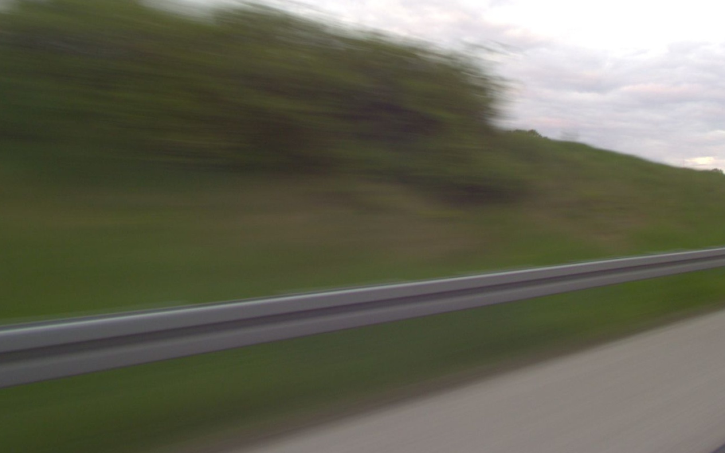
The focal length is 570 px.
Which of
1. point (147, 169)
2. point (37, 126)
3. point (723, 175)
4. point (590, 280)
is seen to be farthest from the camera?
point (723, 175)

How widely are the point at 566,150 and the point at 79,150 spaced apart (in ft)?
56.0

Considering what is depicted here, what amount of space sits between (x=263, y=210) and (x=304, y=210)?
660mm

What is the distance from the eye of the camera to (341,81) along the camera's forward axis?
11837mm

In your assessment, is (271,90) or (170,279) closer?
(170,279)

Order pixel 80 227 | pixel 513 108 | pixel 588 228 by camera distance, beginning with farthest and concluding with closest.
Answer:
pixel 513 108, pixel 588 228, pixel 80 227

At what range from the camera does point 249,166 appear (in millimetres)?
10445

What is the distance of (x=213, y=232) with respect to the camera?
8463 millimetres

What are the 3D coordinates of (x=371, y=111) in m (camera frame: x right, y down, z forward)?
(0.23, -2.54, 13.05)

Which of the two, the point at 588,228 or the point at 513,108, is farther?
the point at 513,108

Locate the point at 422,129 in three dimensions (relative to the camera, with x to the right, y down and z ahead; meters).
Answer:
(1.44, -2.26, 13.56)

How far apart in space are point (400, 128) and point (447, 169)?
5.27 feet

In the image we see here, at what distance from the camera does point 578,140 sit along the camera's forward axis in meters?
23.6

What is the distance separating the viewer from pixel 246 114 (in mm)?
10268

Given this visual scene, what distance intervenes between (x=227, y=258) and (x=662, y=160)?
2391 cm

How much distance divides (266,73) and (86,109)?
3.00 meters

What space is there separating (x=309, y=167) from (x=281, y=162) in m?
0.68

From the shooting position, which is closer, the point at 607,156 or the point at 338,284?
the point at 338,284

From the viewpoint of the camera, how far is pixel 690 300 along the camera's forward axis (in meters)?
7.55

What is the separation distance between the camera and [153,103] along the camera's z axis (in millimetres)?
9723

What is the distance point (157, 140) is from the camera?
9.74 metres

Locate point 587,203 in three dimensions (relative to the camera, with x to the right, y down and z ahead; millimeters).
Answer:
(6305, -602, 15393)

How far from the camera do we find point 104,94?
30.6 ft
